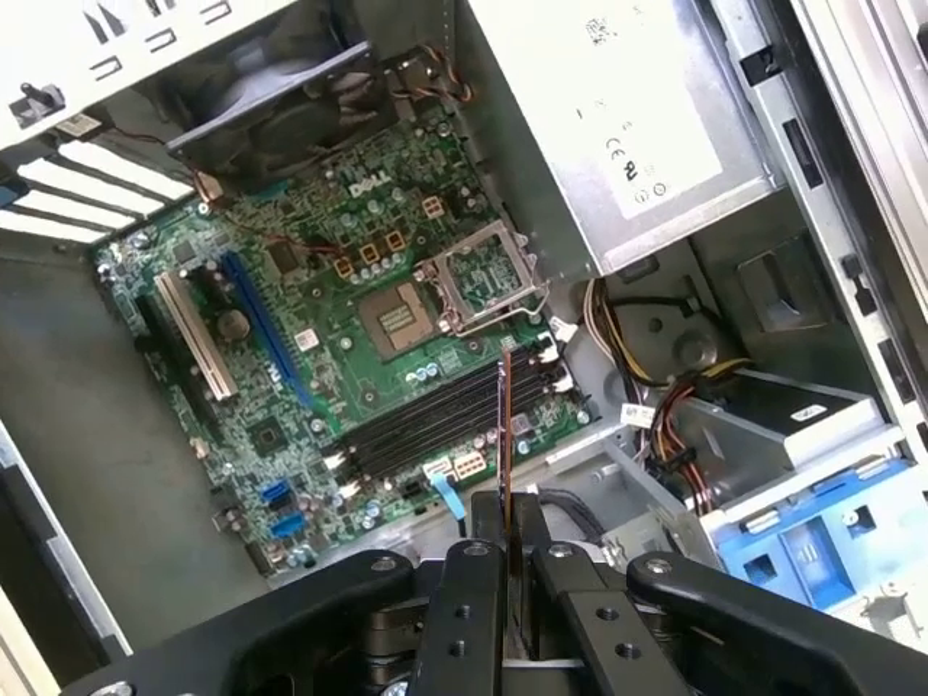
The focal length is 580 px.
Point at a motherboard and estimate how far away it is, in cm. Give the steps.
Location: (324, 322)
Edges: (178, 417), (528, 252)
Apparent size = √((528 − 178)² + (417 − 252)²) = 387 px
Real size ≈ 24.8 cm
Distance = focal length × real size ÷ apparent size = 580 × 24.8 ÷ 387 = 37.2 cm
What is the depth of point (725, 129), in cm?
22.0
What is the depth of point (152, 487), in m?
0.32
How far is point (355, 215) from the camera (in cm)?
36.0
